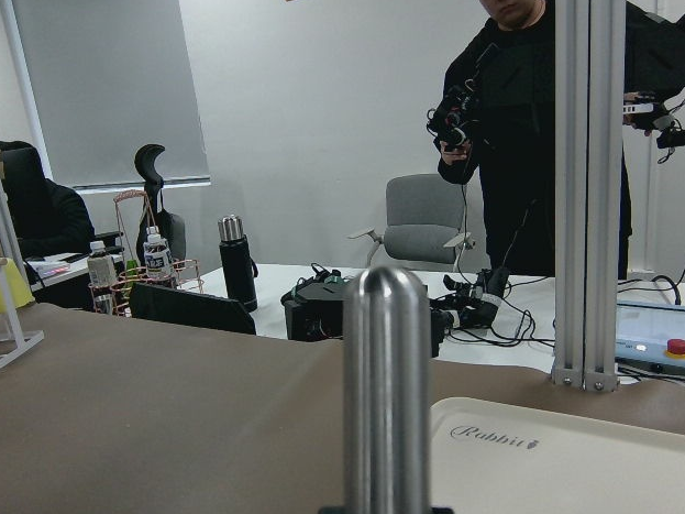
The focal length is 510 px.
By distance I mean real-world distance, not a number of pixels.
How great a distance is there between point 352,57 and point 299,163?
0.662 metres

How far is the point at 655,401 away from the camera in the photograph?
1.792 feet

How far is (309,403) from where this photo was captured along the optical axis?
0.635 m

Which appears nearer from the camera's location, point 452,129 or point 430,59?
point 452,129

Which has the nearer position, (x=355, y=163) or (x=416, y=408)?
(x=416, y=408)

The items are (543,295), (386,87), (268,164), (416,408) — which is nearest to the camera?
(416,408)

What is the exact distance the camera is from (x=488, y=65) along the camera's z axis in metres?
1.129

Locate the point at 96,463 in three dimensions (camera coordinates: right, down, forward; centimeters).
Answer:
(-27.3, 23.0, 56.3)

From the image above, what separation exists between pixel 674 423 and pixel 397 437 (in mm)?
537

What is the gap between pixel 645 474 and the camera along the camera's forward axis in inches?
17.70

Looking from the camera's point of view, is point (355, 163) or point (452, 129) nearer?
point (452, 129)

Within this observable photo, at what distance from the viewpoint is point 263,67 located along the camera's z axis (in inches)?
114.32

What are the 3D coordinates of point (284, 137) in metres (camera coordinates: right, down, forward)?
(-0.341, -0.701, 2.974)

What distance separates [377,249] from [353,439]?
273.0 cm

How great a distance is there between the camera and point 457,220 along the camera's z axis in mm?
2494

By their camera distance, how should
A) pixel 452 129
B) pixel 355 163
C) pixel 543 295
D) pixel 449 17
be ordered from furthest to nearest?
1. pixel 355 163
2. pixel 449 17
3. pixel 452 129
4. pixel 543 295

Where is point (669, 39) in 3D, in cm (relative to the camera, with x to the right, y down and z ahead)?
(61.9, -41.3, 96.0)

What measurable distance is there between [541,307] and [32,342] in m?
1.018

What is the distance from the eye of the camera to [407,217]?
102.81 inches

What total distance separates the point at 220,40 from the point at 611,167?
2.899m

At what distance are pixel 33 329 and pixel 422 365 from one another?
1126 millimetres

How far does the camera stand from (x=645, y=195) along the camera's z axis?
87.71 inches

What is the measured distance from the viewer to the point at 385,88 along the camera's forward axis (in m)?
2.632
